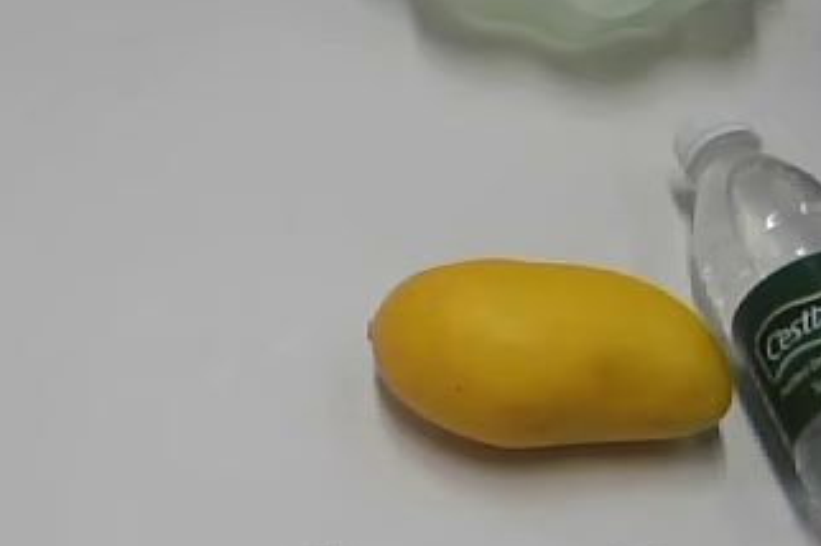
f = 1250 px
Operator: Could you estimate how far the mango is from the camera? [metres] Tell me briefly.
Robot: I'd say 0.396 meters.
Operator: Is the width of the mango above 0.1 meters?
Robot: Nope
Operator: The mango, length end to end? [metres] Tell me briefly.
Robot: I'd put the mango at 0.116 meters.
